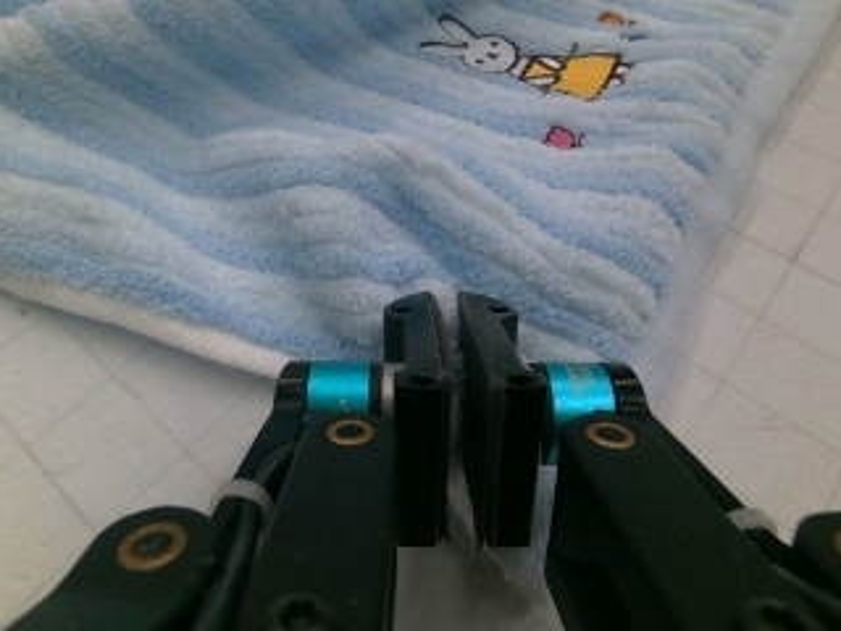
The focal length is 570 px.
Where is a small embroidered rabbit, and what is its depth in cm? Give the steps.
Location: (576, 74)
Endpoints: (444, 42), (621, 81)
Size in the image = √((621 - 444)² + (81 - 42)²) = 181 px
Real size ≈ 5.2 cm
Distance from the camera = focal length · real size / size in the image = 570 · 5.2 / 181 = 16.4 cm
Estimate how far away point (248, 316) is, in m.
0.104
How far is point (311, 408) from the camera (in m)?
0.080
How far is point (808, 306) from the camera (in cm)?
12.5
